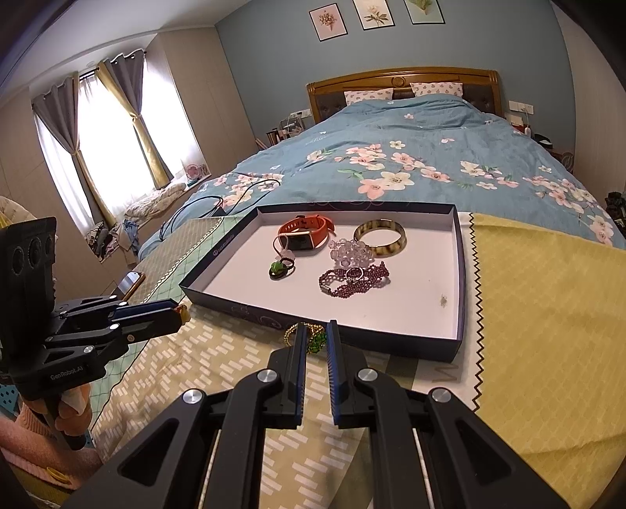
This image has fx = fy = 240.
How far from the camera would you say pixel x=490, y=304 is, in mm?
172
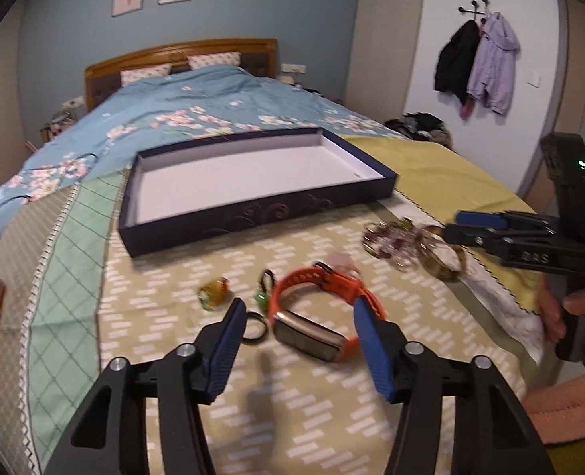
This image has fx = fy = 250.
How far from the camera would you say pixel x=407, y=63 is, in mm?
1531
